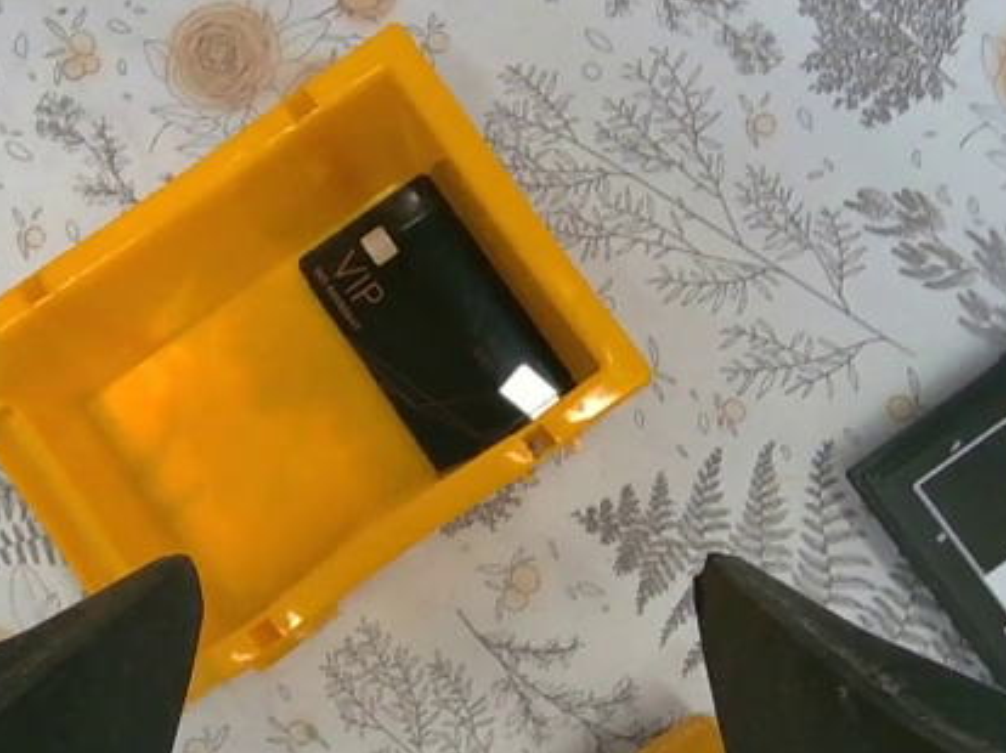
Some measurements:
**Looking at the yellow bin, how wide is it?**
11.6 centimetres

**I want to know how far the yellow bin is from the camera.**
33.2 centimetres

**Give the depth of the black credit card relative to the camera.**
31.9 centimetres

